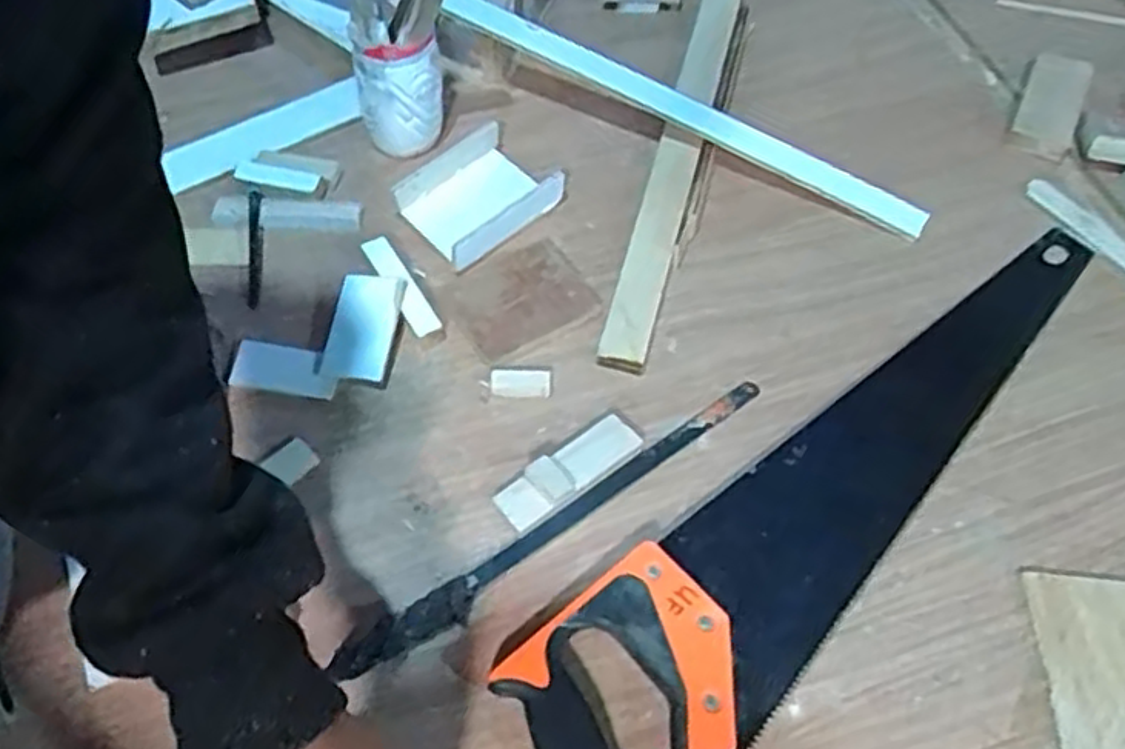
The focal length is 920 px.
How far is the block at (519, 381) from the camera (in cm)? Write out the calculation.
Edge pixels: (488, 383), (551, 383)
True size parallel to the image plane ~ 4.1 cm
Apparent size = 551 - 488 = 63 px
Distance = focal length * true size / apparent size = 920 * 4.1 / 63 = 59.9 cm
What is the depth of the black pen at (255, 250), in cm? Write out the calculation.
Edge pixels: (256, 189), (254, 310)
True size parallel to the image plane ~ 8.6 cm
Apparent size = sqrt((256 - 254)**2 + (310 - 189)**2) = 121 px
Distance = focal length * true size / apparent size = 920 * 8.6 / 121 = 65.4 cm
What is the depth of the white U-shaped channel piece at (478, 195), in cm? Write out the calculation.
Edge pixels: (439, 254), (559, 171)
True size parallel to the image plane ~ 10.7 cm
Apparent size = sqrt((559 - 439)**2 + (254 - 171)**2) = 146 px
Distance = focal length * true size / apparent size = 920 * 10.7 / 146 = 67.4 cm
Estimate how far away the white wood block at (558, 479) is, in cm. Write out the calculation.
Edge pixels: (501, 515), (630, 425)
True size parallel to the image plane ~ 9.5 cm
Apparent size = sqrt((630 - 501)**2 + (515 - 425)**2) = 157 px
Distance = focal length * true size / apparent size = 920 * 9.5 / 157 = 55.7 cm
